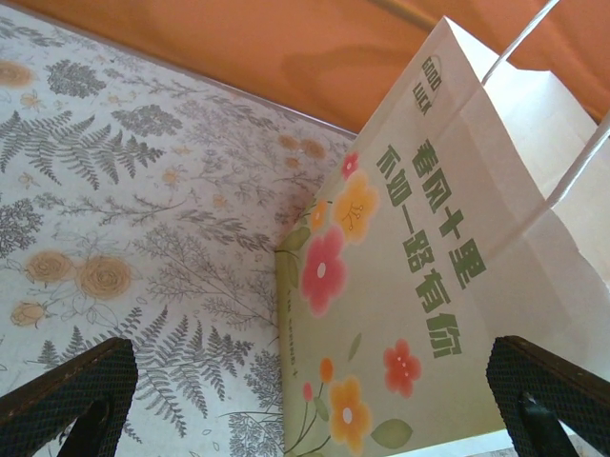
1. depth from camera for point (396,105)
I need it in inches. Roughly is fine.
9 in
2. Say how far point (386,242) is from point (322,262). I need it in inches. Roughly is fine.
3 in
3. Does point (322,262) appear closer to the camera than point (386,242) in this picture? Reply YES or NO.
NO
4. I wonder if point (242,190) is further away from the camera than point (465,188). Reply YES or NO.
YES
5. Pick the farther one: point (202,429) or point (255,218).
Point (255,218)
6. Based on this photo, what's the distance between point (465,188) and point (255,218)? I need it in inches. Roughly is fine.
11 in
